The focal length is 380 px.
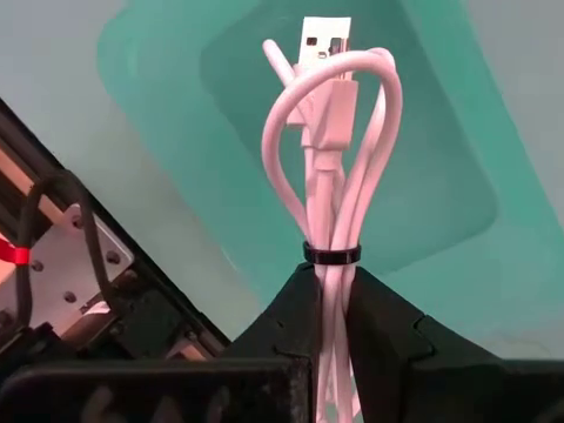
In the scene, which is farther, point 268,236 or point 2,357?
point 268,236

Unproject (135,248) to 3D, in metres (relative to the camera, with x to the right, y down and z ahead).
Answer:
(-0.100, 0.025, 0.264)

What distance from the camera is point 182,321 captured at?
0.835 feet

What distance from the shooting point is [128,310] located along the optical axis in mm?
227

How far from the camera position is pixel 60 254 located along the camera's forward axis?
0.268 meters

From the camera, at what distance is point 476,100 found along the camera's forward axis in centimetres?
17.9

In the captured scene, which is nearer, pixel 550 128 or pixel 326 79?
pixel 326 79

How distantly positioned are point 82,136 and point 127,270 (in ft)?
0.292

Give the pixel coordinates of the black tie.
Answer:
[333,252]

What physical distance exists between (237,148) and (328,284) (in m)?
0.143

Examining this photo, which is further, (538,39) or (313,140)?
(538,39)

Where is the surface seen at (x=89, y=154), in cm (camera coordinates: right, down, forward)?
(-12.1, -3.6, 24.3)

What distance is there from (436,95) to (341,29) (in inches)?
4.57

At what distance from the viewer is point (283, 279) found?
0.800 ft

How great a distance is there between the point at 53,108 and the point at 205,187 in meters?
0.104

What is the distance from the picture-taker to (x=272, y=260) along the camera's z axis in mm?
241

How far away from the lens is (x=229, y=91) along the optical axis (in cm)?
20.6

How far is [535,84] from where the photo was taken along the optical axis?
0.171 meters
